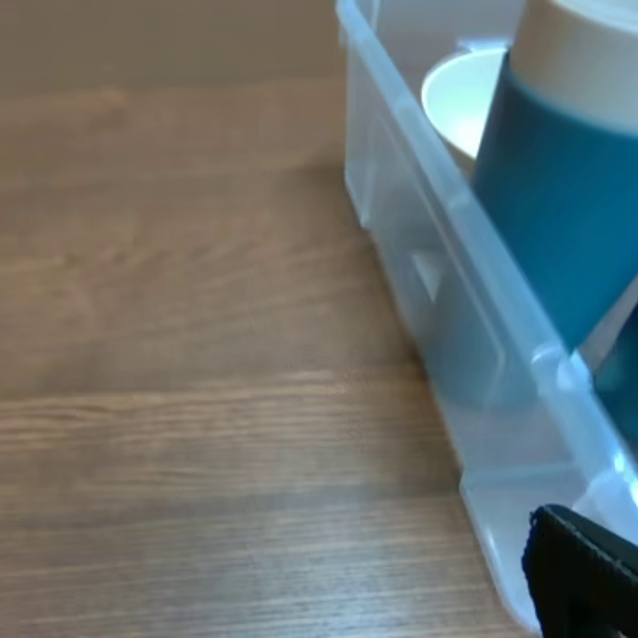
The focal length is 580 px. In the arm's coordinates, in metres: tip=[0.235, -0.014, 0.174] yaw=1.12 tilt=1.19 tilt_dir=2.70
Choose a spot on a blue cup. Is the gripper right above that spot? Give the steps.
Blue cup: pixel (610, 195)
Where the gripper would land: below the picture
Gap right in the picture ≈ 0.129 m
Gap up in the picture ≈ 0.133 m
Picture right, in the arm's axes = (cos(yaw), sin(yaw)) = (cos(1.12), sin(1.12)) = (0.436, 0.900)
Picture up, in the arm's axes = (-sin(yaw), cos(yaw)) = (-0.900, 0.436)
Move = gap right × picture right + gap up × picture up = 0.129 × (0.436, 0.900) + 0.133 × (-0.900, 0.436) = (-0.063, 0.174) m
New position = tip + move = (0.235, -0.014) + (-0.063, 0.174) = (0.172, 0.160) m
Distance to move = √((-0.063)² + 0.174²) = 0.185 m
Lined up (within 0.02 m)? 0.185 ≥ 0.02, so no
